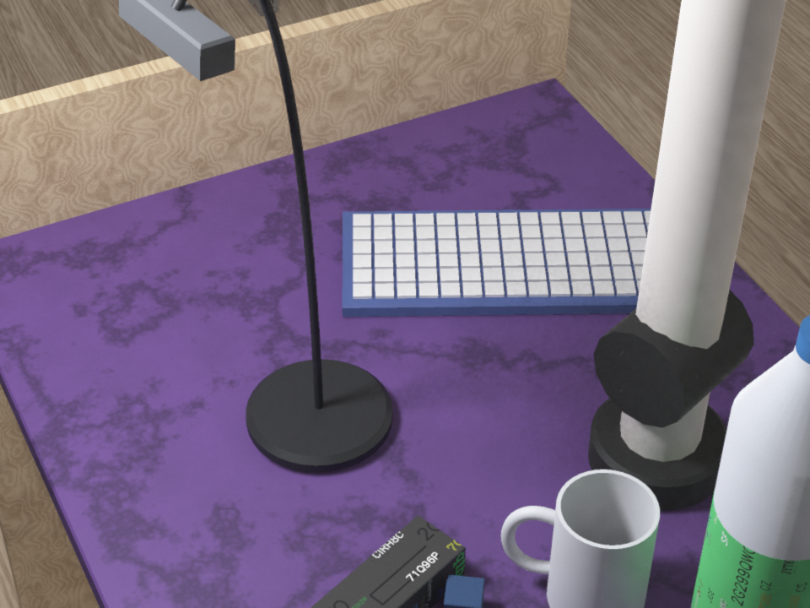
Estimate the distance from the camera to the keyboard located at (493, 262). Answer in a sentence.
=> Measured from the camera, the keyboard located at (493, 262) is 1.44 meters away.
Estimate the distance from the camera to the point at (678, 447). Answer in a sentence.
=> Measured from the camera, the point at (678, 447) is 1.24 meters away.
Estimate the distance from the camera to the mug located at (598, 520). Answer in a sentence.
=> Measured from the camera, the mug located at (598, 520) is 1.19 meters away.
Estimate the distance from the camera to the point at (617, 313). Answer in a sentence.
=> Measured from the camera, the point at (617, 313) is 1.42 meters away.
